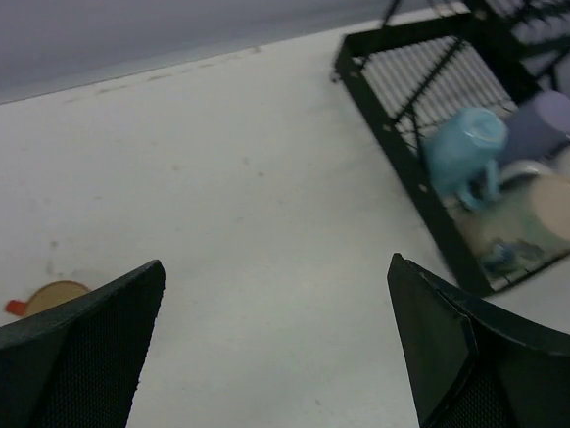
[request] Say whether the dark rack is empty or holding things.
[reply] The dark rack is holding several items.
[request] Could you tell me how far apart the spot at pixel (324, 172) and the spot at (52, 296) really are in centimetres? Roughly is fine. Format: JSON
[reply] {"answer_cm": 35}
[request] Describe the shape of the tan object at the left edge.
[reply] Round, like a disc.
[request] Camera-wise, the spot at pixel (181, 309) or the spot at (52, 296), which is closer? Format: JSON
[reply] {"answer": "spot at (52, 296)"}
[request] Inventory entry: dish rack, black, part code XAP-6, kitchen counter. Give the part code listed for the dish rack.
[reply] XAP-6
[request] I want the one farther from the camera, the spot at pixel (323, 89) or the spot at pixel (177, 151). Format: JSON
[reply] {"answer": "spot at pixel (323, 89)"}
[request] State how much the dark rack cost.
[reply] Can't tell from the photo.
